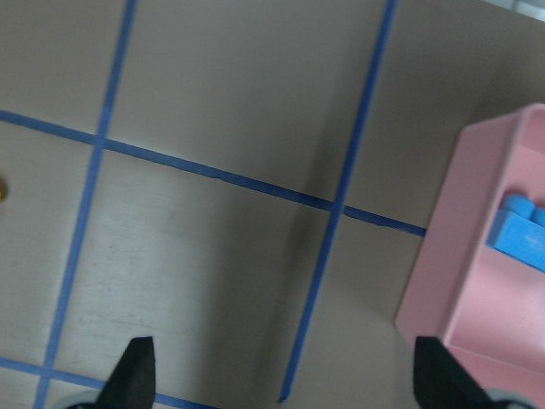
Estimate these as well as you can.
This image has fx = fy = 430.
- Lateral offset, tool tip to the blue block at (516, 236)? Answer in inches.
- right by 9.4 in
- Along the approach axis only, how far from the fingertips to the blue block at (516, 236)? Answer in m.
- 0.251 m
